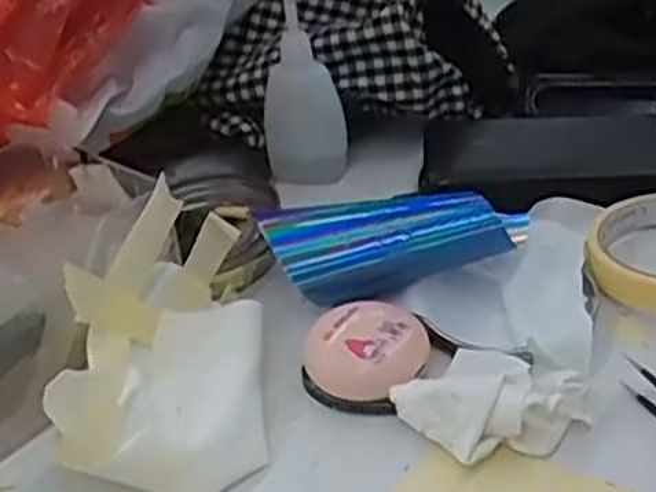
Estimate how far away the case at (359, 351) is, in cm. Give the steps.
Opposite edges: (303, 350), (431, 350)
Real span ≈ 5.1 cm
Span in the image = 431 - 303 = 128 px
Focal length ≈ 880 px
Distance from the camera = focal length * real span / span in the image = 880 * 5.1 / 128 = 35.1 cm
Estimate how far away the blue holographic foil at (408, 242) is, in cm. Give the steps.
Opposite edges: (271, 251), (530, 221)
Real span ≈ 11.2 cm
Span in the image = sqrt((530 - 271)^2 + (251 - 221)^2) = 261 px
Distance from the camera = focal length * real span / span in the image = 880 * 11.2 / 261 = 37.8 cm
